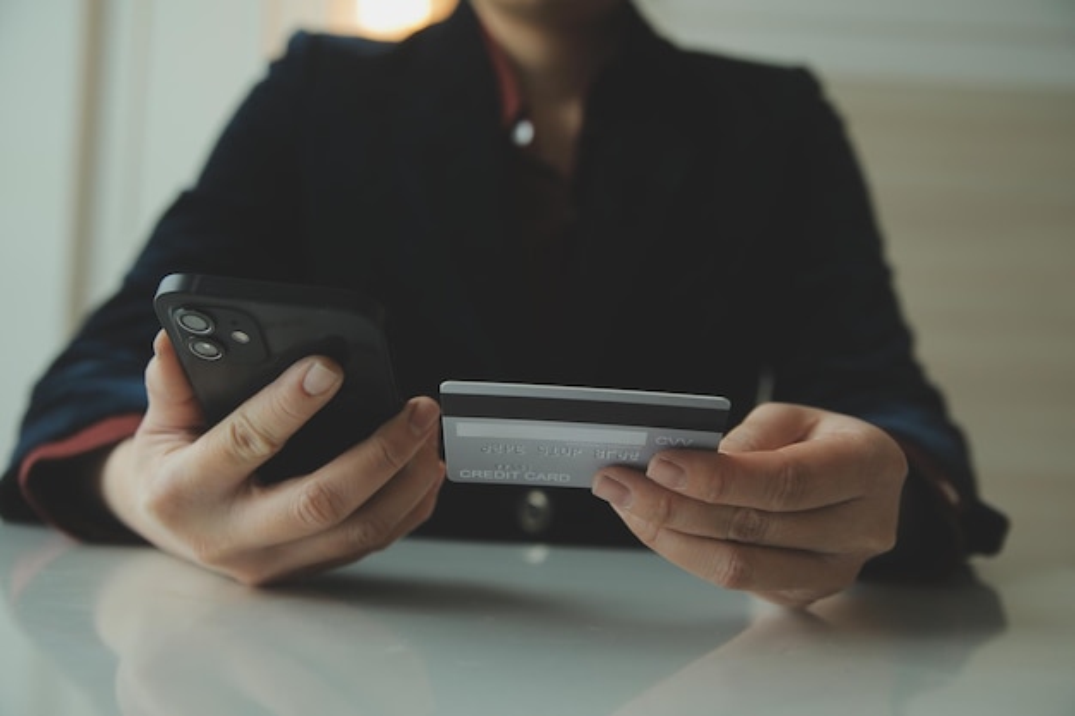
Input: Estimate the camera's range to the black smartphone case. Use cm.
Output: 43.9 cm
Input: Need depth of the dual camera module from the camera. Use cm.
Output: 43.7 cm
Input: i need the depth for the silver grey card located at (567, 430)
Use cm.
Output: 43.0 cm
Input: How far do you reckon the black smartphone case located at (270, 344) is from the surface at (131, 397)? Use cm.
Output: 14.4 cm
